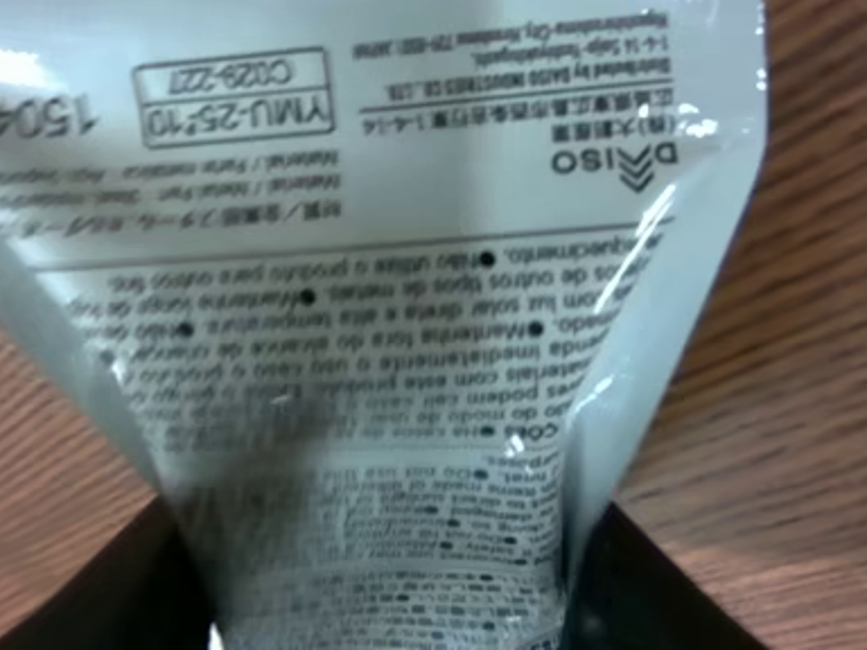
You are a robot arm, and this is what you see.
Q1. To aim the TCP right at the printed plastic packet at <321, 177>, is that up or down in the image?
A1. Up.

